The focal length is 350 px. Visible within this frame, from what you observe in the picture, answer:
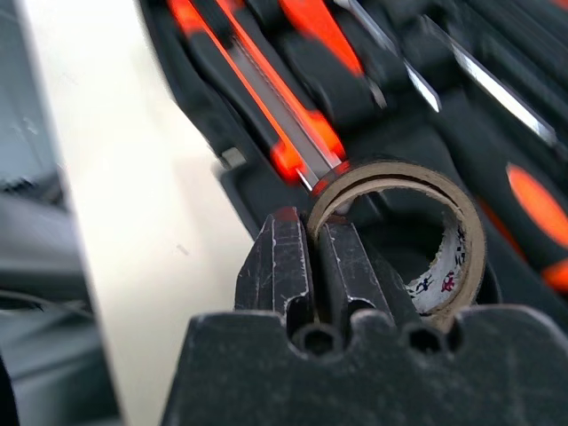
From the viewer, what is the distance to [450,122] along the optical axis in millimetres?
152

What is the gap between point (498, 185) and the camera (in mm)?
136

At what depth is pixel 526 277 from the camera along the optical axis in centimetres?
11.9

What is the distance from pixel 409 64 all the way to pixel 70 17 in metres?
0.21

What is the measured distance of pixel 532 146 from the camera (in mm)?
144

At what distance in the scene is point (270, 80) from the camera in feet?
0.54

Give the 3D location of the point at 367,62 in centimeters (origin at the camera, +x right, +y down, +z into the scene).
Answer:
(4.0, -6.9, 16.5)

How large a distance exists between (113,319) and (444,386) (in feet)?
0.45

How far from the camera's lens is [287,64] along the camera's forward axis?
16.9cm

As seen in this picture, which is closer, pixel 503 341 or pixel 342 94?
pixel 503 341

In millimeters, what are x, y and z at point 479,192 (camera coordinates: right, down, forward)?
(77, -7, 137)

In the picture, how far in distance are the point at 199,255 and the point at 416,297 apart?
0.09 metres

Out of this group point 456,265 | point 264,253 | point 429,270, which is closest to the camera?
point 264,253

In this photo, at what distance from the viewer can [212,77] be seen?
166 mm

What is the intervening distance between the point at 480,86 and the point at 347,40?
2.58 inches

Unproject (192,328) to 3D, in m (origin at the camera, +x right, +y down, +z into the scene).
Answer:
(-0.015, 0.020, 0.060)

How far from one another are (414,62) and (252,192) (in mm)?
98

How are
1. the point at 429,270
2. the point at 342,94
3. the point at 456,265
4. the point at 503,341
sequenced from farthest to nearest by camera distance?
1. the point at 342,94
2. the point at 429,270
3. the point at 456,265
4. the point at 503,341

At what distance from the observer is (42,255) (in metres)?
0.32

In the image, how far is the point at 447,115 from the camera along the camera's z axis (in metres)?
0.15

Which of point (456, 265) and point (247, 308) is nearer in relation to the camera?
point (247, 308)

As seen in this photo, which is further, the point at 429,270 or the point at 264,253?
the point at 429,270

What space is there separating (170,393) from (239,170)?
0.322 feet
